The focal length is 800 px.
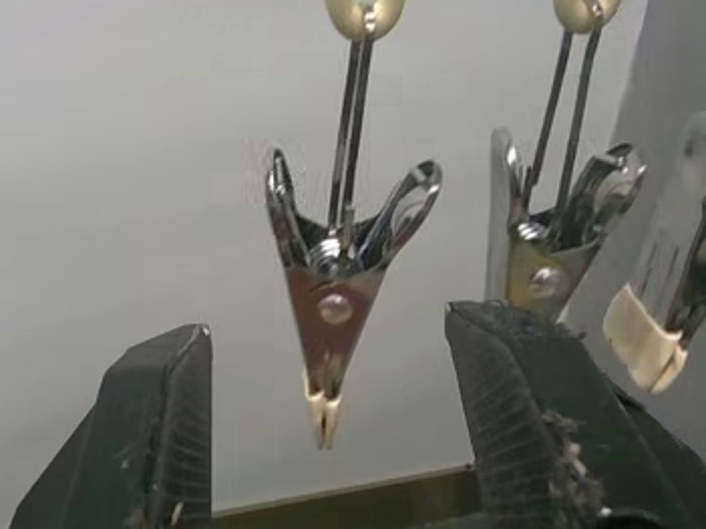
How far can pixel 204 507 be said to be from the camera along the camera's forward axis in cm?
8.2

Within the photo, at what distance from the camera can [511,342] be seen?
0.287ft

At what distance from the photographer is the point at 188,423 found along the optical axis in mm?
81

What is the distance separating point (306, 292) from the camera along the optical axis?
17.1 centimetres

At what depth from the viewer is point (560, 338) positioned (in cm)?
8.9

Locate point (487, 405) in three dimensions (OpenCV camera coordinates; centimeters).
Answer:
(1.5, 1.6, 9.1)

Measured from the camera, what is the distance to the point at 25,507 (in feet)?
0.224

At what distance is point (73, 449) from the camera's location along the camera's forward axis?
73 mm

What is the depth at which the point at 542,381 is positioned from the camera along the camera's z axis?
0.079m

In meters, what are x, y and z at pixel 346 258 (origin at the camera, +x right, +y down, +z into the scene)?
(-0.001, -0.001, 0.170)

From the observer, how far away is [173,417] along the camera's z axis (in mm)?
77
